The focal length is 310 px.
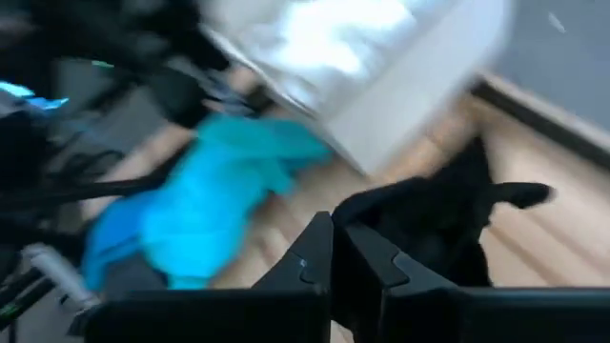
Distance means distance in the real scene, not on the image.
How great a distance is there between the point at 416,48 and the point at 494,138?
0.660ft

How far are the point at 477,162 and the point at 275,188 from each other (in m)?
0.301

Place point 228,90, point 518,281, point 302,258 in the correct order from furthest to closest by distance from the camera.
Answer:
point 228,90 → point 518,281 → point 302,258

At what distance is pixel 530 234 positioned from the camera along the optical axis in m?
0.362

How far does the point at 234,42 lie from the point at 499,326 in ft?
1.734

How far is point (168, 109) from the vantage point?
54.1cm

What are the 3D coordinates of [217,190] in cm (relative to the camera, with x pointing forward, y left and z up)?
(48.2, 14.3, -2.7)

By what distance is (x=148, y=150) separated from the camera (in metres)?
0.726

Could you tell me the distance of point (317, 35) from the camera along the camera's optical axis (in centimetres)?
39.3

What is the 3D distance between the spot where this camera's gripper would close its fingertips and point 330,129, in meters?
0.224

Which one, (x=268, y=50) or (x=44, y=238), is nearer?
(x=268, y=50)

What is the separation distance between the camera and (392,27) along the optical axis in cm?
36.2

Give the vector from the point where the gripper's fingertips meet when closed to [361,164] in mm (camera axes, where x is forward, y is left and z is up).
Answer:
(317, -61, 30)

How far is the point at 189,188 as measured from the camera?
0.495 metres

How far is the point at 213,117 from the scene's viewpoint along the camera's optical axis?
530 millimetres

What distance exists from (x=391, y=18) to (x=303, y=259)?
14.47 inches

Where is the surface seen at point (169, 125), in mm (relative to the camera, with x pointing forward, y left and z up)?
(740, 338, 115)

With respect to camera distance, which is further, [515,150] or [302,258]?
[515,150]

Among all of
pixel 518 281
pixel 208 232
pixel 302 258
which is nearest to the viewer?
pixel 302 258

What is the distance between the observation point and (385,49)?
29.3cm

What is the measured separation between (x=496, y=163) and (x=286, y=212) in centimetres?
31.3

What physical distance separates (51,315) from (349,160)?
25.87 inches

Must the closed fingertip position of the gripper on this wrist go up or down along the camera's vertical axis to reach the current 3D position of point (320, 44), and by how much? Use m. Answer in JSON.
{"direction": "up", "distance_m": 0.179}

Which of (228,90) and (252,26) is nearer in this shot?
(252,26)

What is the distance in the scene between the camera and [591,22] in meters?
0.453

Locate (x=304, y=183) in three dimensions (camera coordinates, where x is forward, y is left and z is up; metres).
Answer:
(0.518, 0.009, -0.018)

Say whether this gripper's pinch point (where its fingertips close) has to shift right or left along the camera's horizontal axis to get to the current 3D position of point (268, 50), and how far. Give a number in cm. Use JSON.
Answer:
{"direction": "left", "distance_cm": 6.4}
